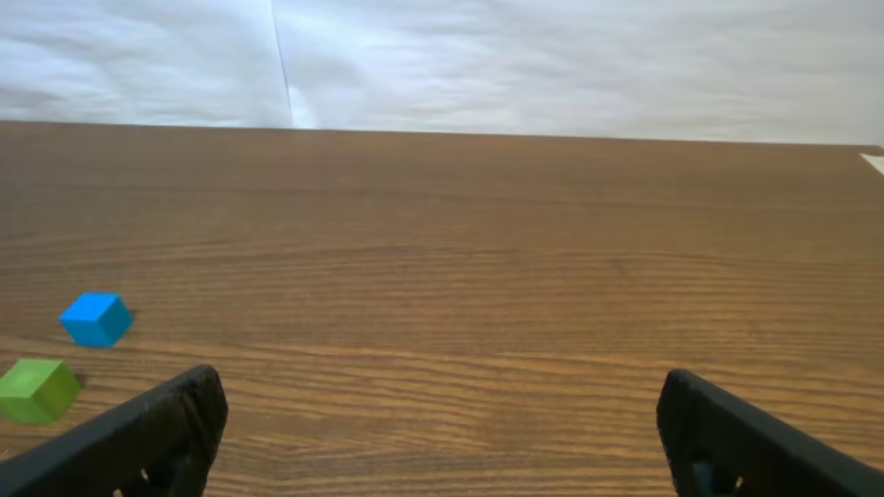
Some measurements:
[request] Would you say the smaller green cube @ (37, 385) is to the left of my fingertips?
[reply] Yes
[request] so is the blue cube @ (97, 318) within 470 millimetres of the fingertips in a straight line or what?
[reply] Yes
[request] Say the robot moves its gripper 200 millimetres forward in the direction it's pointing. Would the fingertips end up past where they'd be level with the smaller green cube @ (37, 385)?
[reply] Yes
